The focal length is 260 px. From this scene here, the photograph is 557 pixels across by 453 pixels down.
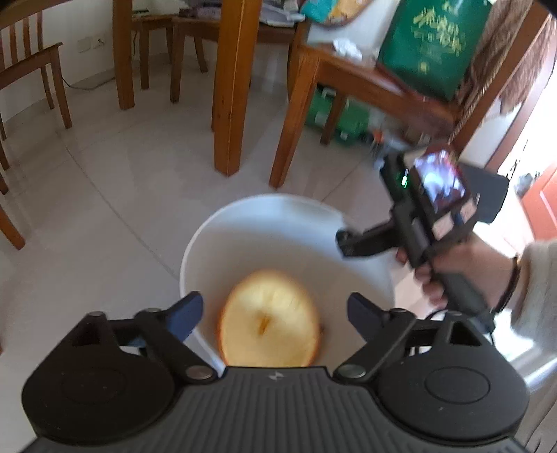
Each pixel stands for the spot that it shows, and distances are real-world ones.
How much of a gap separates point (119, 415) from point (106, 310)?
1.698 ft

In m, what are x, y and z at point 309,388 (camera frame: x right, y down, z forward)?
(0.007, 0.037, 0.054)

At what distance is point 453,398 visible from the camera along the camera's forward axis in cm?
4.2

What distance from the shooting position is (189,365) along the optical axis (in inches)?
2.44

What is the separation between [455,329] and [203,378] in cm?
8.9

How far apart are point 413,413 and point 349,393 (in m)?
0.017

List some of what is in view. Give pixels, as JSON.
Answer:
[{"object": "orange peel", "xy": [269, 320]}, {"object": "white bin", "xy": [278, 223]}]

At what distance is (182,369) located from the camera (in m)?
0.060

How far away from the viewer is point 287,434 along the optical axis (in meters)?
0.040

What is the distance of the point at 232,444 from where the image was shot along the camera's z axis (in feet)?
0.121

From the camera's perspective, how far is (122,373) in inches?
2.02

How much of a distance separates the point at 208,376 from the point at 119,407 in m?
0.025

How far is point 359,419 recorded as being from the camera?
0.043m

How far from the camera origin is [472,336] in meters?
0.069

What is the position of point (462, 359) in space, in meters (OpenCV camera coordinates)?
(0.053, 0.037, 0.055)
